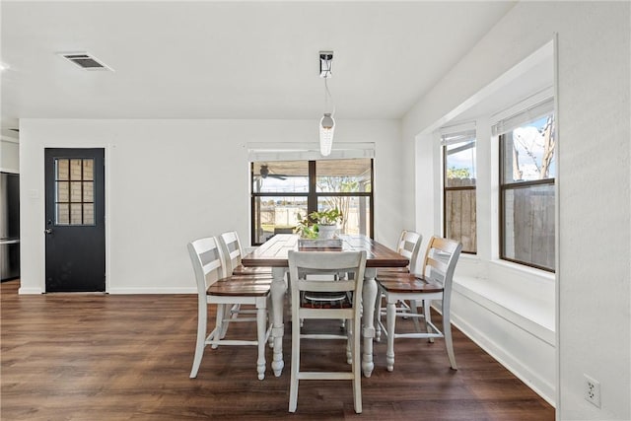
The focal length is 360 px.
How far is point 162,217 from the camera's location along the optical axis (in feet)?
15.7

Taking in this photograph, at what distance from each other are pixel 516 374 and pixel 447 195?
7.49 feet

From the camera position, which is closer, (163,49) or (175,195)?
(163,49)

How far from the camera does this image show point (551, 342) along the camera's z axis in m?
2.05

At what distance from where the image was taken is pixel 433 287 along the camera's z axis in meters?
2.56

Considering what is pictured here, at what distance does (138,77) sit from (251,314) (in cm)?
254

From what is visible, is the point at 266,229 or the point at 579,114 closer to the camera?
the point at 579,114

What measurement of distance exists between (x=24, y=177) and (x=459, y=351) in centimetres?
556

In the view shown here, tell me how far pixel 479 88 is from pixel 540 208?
1279 mm

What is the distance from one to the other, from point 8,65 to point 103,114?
1.56 metres

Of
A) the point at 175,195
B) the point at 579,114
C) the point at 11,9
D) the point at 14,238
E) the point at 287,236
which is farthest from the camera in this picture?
the point at 14,238

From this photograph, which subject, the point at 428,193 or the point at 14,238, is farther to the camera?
the point at 14,238

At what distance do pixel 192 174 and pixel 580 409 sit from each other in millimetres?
4487

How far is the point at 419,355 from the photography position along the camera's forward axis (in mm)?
2746

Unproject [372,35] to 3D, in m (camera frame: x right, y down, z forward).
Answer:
(0.40, -1.22, 2.49)

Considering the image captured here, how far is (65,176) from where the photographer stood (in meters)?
4.84

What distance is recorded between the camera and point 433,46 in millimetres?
2680

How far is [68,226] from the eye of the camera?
479 cm

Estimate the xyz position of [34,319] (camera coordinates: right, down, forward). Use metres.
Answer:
(-2.87, 1.12, 3.65)

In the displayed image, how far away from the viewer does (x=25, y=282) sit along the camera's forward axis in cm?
477

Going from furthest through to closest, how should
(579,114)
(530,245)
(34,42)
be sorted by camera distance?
(530,245), (34,42), (579,114)

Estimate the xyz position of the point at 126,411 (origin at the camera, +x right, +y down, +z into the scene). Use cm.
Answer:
(-106, 113, 201)

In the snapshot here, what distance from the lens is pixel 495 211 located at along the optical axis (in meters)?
3.68
